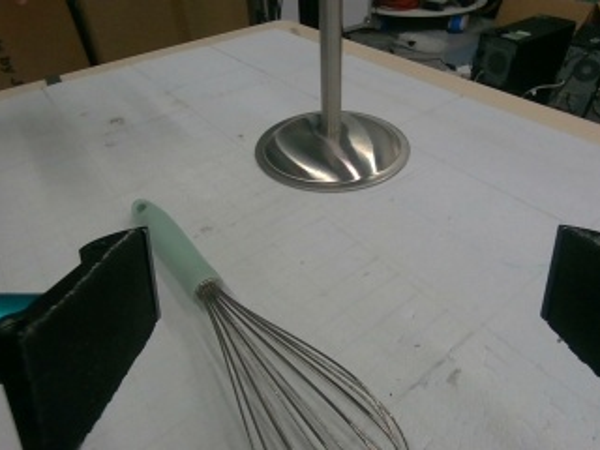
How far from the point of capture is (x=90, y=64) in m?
1.86

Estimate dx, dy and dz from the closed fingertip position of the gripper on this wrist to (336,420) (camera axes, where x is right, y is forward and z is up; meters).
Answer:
(0.008, 0.088, -0.090)

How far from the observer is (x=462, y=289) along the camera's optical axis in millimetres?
256

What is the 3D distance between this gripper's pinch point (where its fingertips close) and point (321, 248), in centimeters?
18.0

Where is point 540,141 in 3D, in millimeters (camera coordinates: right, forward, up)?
(230, 384, 80)

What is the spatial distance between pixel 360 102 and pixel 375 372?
1.101 ft

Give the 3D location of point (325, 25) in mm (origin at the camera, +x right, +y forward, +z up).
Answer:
(20, 322, 158)

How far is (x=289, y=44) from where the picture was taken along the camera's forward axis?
0.64 m

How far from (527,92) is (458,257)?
1572 mm

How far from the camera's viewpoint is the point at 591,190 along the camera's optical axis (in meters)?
0.32

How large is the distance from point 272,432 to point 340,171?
220mm

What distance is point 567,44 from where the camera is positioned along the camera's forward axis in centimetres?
156.4

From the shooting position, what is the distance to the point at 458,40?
2484 millimetres

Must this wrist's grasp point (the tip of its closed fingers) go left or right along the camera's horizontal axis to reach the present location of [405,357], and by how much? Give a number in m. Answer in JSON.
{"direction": "right", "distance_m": 0.048}

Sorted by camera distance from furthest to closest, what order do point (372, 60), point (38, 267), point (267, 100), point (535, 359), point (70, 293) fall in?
point (372, 60) → point (267, 100) → point (38, 267) → point (535, 359) → point (70, 293)

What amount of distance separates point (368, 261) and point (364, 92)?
28.1 centimetres

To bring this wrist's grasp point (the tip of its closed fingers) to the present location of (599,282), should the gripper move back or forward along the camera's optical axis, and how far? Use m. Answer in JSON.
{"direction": "back", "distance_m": 0.035}

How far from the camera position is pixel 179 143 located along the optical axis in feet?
1.38

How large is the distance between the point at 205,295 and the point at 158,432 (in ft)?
0.24

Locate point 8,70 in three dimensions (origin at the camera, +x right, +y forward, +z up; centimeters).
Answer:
(-119.7, 167.5, 63.6)

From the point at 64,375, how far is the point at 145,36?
211.6cm

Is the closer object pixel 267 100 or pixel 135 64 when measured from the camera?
pixel 267 100

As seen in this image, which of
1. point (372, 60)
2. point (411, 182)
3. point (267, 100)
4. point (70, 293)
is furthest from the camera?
point (372, 60)

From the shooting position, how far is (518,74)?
1.51m

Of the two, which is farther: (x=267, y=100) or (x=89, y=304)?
(x=267, y=100)

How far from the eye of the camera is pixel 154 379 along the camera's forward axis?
0.730 feet

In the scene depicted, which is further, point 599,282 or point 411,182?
point 411,182
